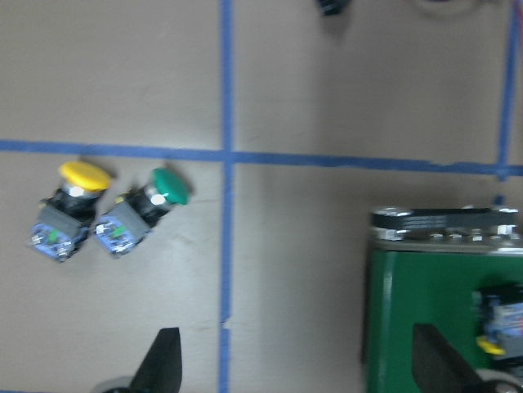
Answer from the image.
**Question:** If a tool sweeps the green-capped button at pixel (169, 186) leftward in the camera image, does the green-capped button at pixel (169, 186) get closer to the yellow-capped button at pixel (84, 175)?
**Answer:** yes

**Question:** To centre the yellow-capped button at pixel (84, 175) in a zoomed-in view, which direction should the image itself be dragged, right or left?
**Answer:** right

